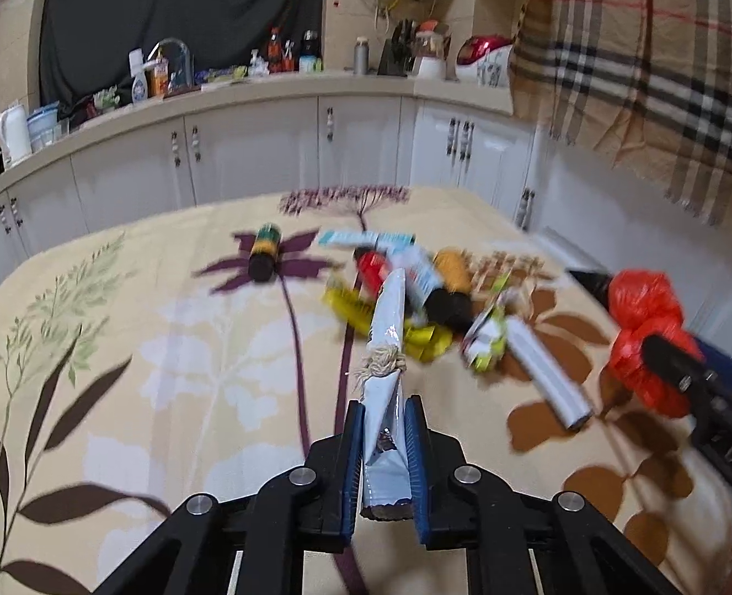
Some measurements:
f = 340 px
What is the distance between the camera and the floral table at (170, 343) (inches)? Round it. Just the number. 8
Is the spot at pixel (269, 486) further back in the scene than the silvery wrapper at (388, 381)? nope
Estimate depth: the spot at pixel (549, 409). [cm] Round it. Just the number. 16
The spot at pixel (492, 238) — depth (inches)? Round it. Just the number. 13
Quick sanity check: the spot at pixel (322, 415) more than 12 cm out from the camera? yep
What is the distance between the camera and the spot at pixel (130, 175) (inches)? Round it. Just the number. 34
